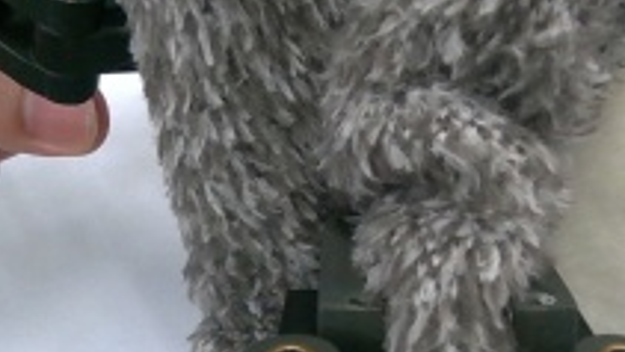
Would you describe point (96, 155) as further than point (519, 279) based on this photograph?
Yes

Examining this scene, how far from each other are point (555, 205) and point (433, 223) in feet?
0.057

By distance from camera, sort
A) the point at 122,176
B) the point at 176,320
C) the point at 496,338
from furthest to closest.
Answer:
the point at 122,176, the point at 176,320, the point at 496,338

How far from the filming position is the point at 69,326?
231mm

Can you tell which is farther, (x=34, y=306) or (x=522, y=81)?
(x=34, y=306)

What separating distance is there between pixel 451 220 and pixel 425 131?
12mm

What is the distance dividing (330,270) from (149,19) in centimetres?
4.1

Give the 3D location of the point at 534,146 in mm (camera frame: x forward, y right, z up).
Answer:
(83, 29, 4)

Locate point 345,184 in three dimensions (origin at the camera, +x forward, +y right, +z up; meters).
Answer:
(0.091, 0.005, -0.001)

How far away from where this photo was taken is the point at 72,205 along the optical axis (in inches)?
10.37

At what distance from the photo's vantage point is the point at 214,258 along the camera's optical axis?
10.3 centimetres

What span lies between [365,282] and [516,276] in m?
0.019

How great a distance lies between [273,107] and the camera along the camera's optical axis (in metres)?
0.094

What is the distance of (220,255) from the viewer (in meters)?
0.102

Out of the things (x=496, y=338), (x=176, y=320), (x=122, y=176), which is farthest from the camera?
(x=122, y=176)

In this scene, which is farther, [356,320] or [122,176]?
[122,176]

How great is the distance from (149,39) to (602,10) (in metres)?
0.060

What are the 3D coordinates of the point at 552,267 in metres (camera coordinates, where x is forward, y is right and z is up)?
(0.082, 0.032, -0.012)

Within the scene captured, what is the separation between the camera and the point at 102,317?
229 millimetres

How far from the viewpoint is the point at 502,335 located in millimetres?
73

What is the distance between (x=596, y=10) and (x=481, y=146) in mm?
24

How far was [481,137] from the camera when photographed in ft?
0.262

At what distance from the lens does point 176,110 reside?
0.094 metres
